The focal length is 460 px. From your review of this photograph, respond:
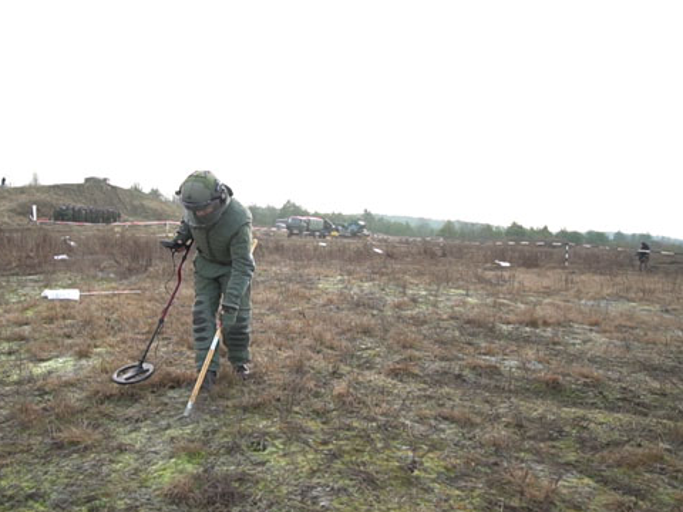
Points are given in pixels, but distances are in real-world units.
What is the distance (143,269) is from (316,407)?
9.58 meters

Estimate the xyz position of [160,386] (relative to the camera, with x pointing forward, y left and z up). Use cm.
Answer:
(453, 188, -134)

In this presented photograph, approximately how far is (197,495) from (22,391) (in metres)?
2.69

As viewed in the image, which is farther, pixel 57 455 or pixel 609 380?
pixel 609 380

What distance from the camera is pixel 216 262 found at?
182 inches

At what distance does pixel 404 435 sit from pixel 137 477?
209 cm

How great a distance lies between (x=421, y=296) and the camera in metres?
11.0

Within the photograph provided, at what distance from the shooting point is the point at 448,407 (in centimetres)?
456

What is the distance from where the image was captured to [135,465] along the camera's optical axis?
3.08 metres

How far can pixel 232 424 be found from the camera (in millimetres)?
3805

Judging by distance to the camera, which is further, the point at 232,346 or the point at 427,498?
the point at 232,346

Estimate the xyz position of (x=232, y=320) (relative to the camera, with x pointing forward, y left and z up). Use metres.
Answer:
(4.26, 1.05, -0.62)

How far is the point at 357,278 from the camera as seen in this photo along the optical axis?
44.3 ft

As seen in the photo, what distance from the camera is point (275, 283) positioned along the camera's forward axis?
37.5ft

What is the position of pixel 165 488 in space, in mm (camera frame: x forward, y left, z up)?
(2825, 1131, -1483)

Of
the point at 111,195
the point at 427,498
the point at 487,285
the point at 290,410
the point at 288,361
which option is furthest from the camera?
the point at 111,195

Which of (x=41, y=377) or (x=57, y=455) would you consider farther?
(x=41, y=377)

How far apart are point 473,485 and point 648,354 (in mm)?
5211

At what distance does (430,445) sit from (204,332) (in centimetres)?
232

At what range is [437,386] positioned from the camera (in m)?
5.15

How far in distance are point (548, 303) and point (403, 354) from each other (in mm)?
5739

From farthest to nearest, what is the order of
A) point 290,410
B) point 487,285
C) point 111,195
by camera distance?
point 111,195 > point 487,285 > point 290,410

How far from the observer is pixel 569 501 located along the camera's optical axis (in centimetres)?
314
